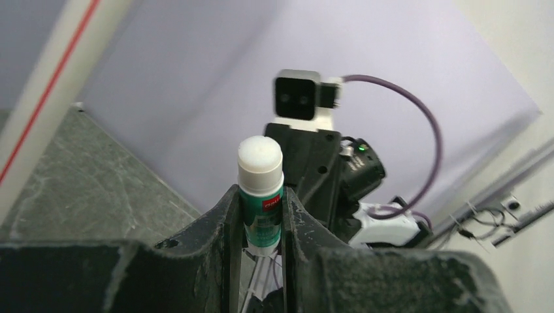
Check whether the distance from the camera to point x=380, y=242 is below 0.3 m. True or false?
False.
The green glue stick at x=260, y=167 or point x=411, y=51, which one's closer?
Between the green glue stick at x=260, y=167 and point x=411, y=51, the nearer to the camera turns out to be the green glue stick at x=260, y=167.
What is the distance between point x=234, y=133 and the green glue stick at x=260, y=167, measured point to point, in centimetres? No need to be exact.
The estimated distance from the green glue stick at x=260, y=167 to point x=234, y=133 is 72 cm.
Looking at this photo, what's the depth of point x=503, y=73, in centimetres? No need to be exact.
From the viewpoint of this photo, point x=503, y=73 is 75 cm away.
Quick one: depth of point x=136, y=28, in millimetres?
Relative to the camera, point x=136, y=28 sits at a depth of 766 mm.
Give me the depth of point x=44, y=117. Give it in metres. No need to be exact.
From the viewpoint of this photo, point x=44, y=117 is 0.18 m away.
